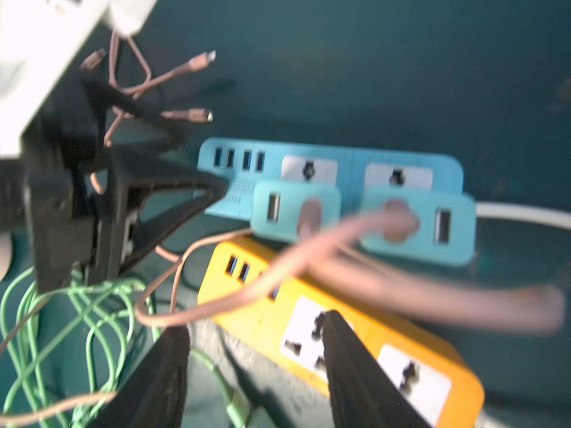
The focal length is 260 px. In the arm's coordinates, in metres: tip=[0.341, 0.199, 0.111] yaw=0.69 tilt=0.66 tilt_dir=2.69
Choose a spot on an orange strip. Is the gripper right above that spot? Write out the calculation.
Orange strip: pixel (468, 388)
Going straight down, the gripper lands at: (286, 286)
Offset right in the picture ≈ 0.093 m
Offset up in the picture ≈ -0.040 m
Picture right, in the arm's axes = (cos(yaw), sin(yaw)) = (cos(0.69), sin(0.69)) = (0.771, 0.637)
Picture up, in the arm's axes = (-sin(yaw), cos(yaw)) = (-0.637, 0.771)
Move = offset right × picture right + offset up × picture up = 0.093 × (0.771, 0.637) + (-0.040) × (-0.637, 0.771) = (0.097, 0.028) m
New position = tip + move = (0.341, 0.199) + (0.097, 0.028) = (0.438, 0.227) m
Length of the move = √(0.097² + 0.028²) = 0.101 m
Lined up (within 0.02 m)? 0.101 ≥ 0.02, so no
